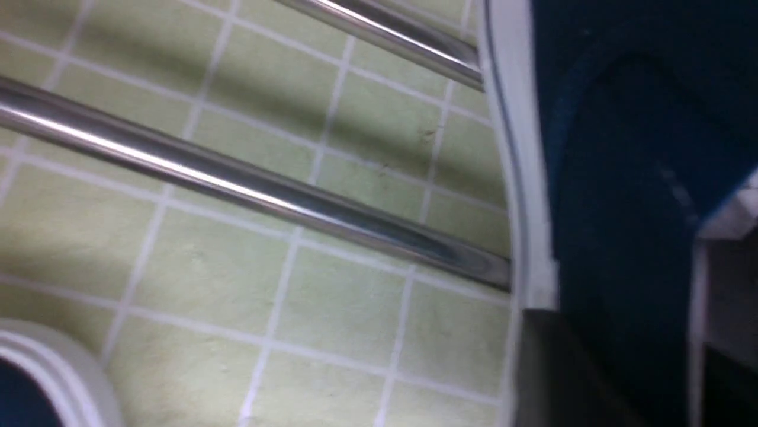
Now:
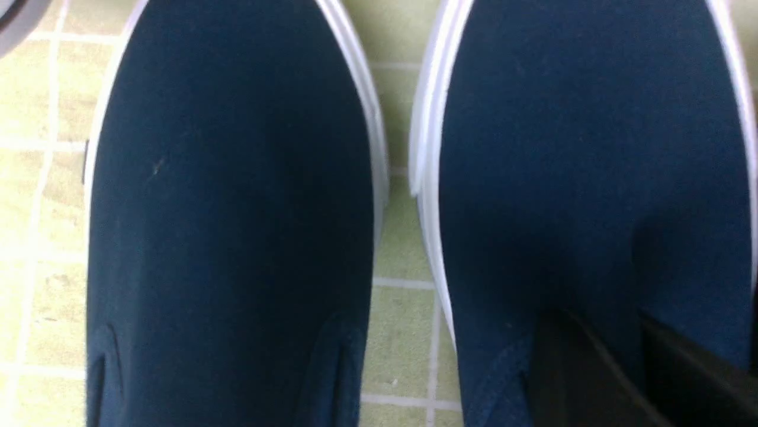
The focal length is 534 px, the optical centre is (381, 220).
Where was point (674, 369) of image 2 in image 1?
on the gripper
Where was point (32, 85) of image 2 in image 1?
out of view
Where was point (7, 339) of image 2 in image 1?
out of view
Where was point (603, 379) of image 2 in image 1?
on the gripper
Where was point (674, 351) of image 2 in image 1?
on the gripper
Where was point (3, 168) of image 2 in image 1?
out of view
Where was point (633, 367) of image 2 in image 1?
on the gripper
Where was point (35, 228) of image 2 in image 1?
out of view
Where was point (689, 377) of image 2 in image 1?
on the gripper
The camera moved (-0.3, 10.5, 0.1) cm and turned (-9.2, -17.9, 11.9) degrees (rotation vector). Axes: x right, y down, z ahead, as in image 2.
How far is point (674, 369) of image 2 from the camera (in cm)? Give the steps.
Same point in image 1: it moves with the camera, so can't triangulate
Depth by eye ≈ 9.1 cm
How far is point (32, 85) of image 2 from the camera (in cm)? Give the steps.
Same point in image 1: out of view, so can't triangulate
Depth by eye ≈ 20.0 cm
